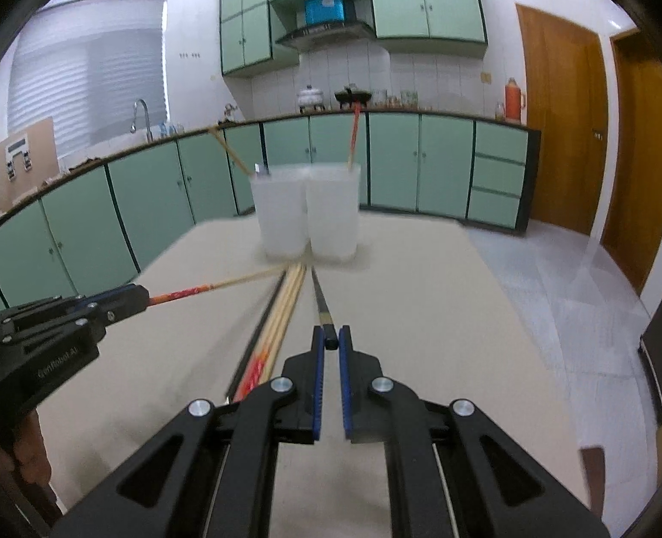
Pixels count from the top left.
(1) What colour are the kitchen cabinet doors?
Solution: The cabinet doors are light green.
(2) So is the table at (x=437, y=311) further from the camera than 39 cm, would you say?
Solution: no
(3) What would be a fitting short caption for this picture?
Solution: Robot grippers sorting sticks in a kitchen
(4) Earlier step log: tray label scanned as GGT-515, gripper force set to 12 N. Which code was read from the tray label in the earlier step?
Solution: The tray label was scanned as GGT-515.
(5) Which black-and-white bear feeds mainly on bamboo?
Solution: The giant panda
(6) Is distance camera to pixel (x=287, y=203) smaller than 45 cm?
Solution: yes
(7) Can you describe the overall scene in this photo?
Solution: A robot gripper reaches over a pale table in a kitchen, where several thin sticks or brushes lie in front of two white containers. Another gripper at the left holds a similar stick. Behind the table is a curved run of cabinets with a countertop, and wooden doors stand to the right.
